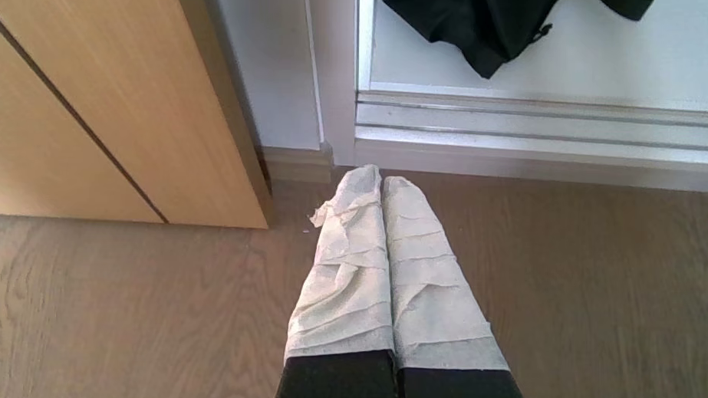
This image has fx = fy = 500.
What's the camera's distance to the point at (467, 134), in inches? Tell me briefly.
The point at (467, 134) lies at roughly 29.2 inches from the camera.

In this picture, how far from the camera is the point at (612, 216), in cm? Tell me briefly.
The z-distance from the camera to the point at (612, 216) is 76.2 centimeters.

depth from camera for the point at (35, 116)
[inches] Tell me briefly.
From the lens, the point at (35, 116) is about 18.7 inches away.

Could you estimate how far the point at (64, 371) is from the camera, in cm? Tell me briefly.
The point at (64, 371) sits 64.8 centimeters from the camera.

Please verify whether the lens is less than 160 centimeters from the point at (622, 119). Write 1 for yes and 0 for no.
1

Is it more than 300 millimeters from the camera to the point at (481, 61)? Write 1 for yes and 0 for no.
1

